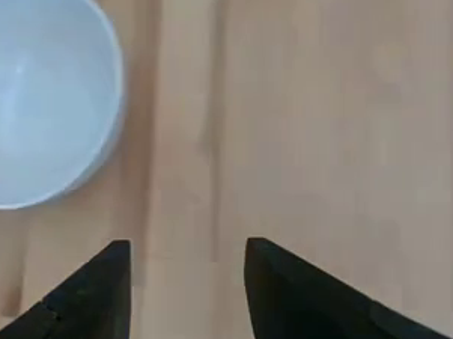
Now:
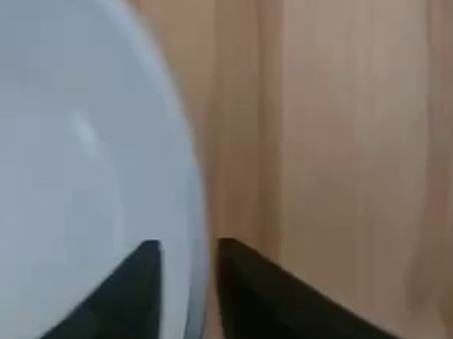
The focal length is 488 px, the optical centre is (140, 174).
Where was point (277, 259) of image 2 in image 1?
[157, 139]
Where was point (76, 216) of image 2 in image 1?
[74, 114]
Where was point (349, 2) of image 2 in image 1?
[189, 38]
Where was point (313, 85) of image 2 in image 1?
[174, 69]
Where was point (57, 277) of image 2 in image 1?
[64, 140]
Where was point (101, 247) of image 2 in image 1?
[84, 126]
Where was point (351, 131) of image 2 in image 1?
[187, 87]
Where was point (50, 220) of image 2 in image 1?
[62, 116]
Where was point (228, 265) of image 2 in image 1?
on the gripper
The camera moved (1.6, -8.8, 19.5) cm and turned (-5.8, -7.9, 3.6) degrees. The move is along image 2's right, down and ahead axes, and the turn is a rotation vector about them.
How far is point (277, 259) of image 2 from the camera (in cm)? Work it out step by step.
In image 1: (157, 139)
Lens distortion: small
Without the rotation = (157, 139) rotated by (5.8, 7.9, -3.6) degrees = (222, 85)
Parallax in y = 85 − 259 = -174 px
Pixels from centre = 85 − 174 = -89 px
Depth = (focal length × move down − pixels from centre × move ahead) / parallax = (488 × (-8.8) − (-89) × 19.5) / (-174) = (-4294.4 − (-1735.5)) / (-174) = -2558.9 / (-174) = 14.7 cm
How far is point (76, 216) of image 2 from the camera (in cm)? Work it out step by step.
In image 1: (74, 114)
Lens distortion: small
Without the rotation = (74, 114) rotated by (5.8, 7.9, -3.6) degrees = (136, 66)
Parallax in y = 66 − 216 = -150 px
Pixels from centre = 66 − 174 = -108 px
Depth = (focal length × move down − pixels from centre × move ahead) / parallax = (488 × (-8.8) − (-108) × 19.5) / (-150) = (-4294.4 − (-2106)) / (-150) = -2188.4 / (-150) = 14.6 cm
